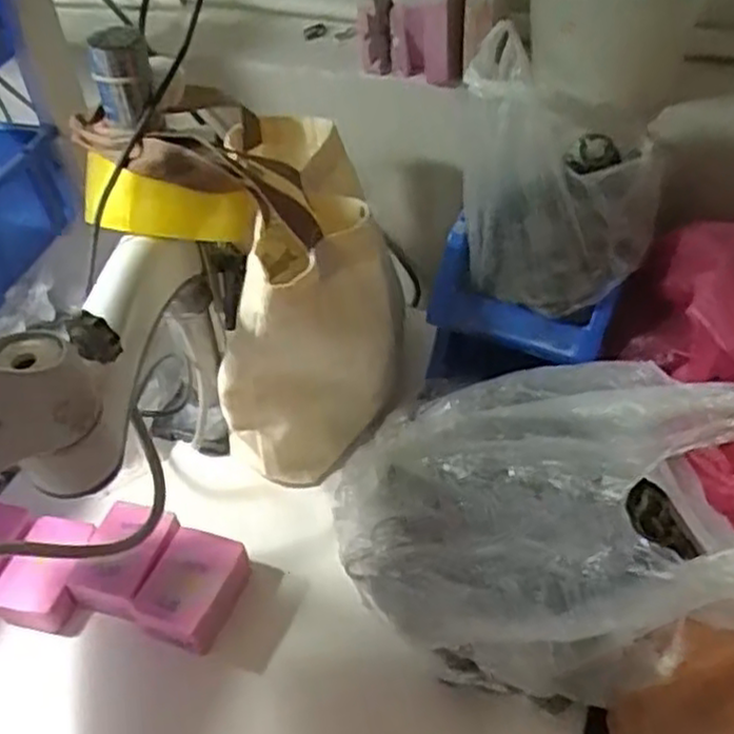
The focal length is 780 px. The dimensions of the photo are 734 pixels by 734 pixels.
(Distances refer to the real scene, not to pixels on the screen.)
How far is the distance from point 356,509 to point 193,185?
0.22 meters

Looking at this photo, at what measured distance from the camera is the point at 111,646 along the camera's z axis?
1.691 feet

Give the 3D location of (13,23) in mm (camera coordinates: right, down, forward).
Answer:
(-270, -262, 606)

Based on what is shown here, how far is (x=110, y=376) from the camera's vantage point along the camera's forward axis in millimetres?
372

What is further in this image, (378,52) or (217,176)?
(378,52)

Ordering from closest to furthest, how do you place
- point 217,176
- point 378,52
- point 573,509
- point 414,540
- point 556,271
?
point 573,509
point 414,540
point 217,176
point 556,271
point 378,52

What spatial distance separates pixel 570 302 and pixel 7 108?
607 millimetres

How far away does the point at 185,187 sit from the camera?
0.47 meters

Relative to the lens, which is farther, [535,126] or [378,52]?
[378,52]

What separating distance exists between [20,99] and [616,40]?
1.789 feet

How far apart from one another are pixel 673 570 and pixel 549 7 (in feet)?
1.46

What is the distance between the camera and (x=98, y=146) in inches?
19.45

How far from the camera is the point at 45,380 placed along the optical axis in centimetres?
30.3

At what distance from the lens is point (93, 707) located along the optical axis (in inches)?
19.78

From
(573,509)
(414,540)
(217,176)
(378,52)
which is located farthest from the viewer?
(378,52)

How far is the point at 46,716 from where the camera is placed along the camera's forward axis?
50.0 cm

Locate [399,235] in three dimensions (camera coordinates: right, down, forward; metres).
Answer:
(0.033, -0.133, 0.797)

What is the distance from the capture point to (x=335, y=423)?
1.906 ft

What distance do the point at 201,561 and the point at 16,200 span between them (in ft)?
1.11

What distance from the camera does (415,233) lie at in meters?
0.79

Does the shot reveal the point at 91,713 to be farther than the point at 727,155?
No

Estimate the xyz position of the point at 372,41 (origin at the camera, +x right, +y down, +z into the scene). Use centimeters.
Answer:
(0.4, -25.8, 62.6)

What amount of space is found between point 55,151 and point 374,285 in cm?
31.8
